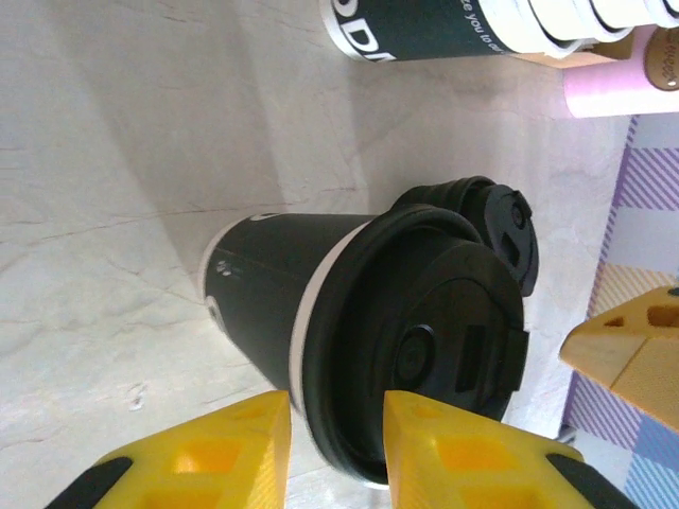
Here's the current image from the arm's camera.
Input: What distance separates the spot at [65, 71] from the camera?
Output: 151 millimetres
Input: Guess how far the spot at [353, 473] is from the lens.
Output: 112 millimetres
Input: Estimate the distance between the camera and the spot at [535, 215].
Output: 418 millimetres
